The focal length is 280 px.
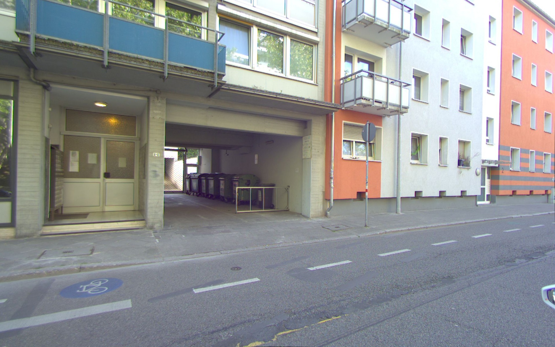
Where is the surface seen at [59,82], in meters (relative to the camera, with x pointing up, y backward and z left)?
(2.05, -6.56, 5.08)

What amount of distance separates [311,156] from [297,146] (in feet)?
3.75

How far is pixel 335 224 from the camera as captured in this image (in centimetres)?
874

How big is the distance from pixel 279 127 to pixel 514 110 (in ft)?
56.4

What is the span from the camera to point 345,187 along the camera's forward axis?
10726mm

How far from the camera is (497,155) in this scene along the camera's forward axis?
16.8 meters

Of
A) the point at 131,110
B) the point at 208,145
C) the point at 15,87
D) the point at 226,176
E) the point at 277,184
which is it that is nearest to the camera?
the point at 15,87

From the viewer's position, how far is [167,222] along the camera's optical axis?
8.00 metres

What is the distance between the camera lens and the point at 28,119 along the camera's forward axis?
619cm

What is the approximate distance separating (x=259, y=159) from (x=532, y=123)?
752 inches

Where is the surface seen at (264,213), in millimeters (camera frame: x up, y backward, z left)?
(-1288, -9962, 520)

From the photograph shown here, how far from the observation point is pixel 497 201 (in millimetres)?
17232

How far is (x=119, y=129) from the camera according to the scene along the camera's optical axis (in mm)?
9225

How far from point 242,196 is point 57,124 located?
7283 mm

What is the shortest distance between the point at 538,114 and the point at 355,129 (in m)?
17.3

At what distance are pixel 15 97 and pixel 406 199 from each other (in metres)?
13.5

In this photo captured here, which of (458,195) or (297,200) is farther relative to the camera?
(458,195)

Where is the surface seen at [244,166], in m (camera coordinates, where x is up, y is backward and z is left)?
(0.49, -15.35, 1.91)

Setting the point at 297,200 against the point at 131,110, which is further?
the point at 297,200

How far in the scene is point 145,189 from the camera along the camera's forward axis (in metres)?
7.45

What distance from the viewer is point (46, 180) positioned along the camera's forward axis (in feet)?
22.7

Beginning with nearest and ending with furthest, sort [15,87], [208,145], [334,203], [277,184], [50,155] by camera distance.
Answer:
1. [15,87]
2. [50,155]
3. [334,203]
4. [277,184]
5. [208,145]

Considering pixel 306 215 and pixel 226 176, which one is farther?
pixel 226 176
